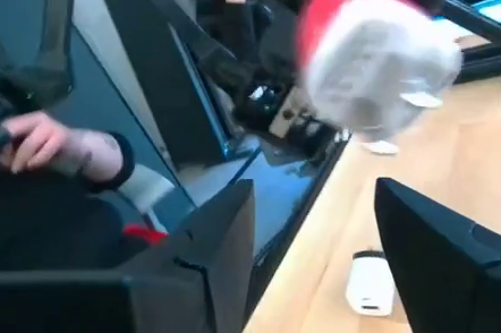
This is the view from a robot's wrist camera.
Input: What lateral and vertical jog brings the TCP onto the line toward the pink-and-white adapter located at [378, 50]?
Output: right 8 millimeters / up 44 millimeters
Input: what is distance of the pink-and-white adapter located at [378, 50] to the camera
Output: 77 millimeters
